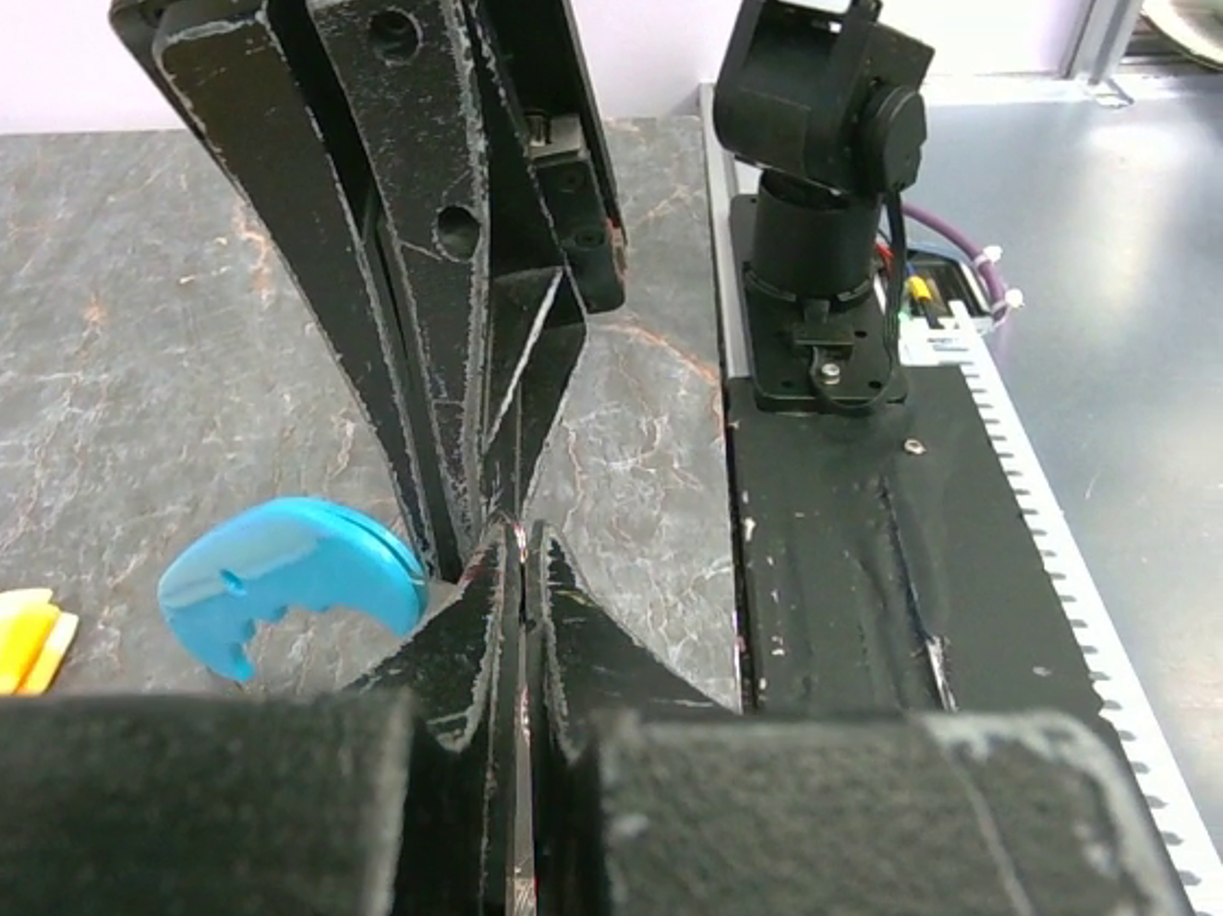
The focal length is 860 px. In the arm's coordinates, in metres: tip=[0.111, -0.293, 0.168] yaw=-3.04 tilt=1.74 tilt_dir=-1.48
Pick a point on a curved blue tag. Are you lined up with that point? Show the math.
Curved blue tag: pixel (315, 555)
Where the gripper would land if lowered straight down: (584, 900)
Gap right in the picture ≈ -0.043 m
Gap up in the picture ≈ 0.012 m
Picture right, in the arm's axes = (cos(yaw), sin(yaw)) = (cos(-3.04), sin(-3.04)) = (-0.995, -0.101)
Picture up, in the arm's axes = (-sin(yaw), cos(yaw)) = (0.101, -0.995)
Move = gap right × picture right + gap up × picture up = -0.043 × (-0.995, -0.101) + 0.012 × (0.101, -0.995) = (0.044, -0.008) m
Goal = tip + move = (0.111, -0.293) + (0.044, -0.008) = (0.155, -0.301) m
Length of the move = √(0.044² + (-0.008)²) = 0.045 m
Lined up (within 0.02 m)? 0.045 ≥ 0.02, so no
